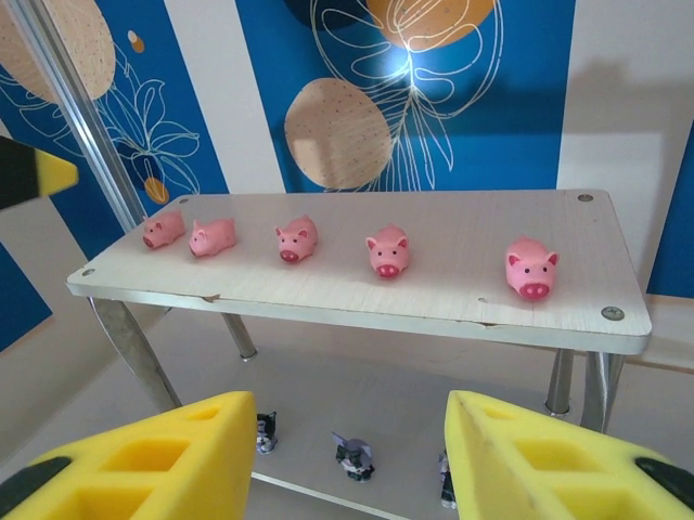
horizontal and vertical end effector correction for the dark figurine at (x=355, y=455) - Right by 7 mm, then down by 327 mm
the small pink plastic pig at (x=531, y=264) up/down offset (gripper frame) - Down by 56 mm
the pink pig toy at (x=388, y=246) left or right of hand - Right
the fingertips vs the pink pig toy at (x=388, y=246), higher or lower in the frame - Lower
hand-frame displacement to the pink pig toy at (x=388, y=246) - Right by 30 mm, then down by 65 mm, then forward by 228 mm
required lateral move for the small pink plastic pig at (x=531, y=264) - Right
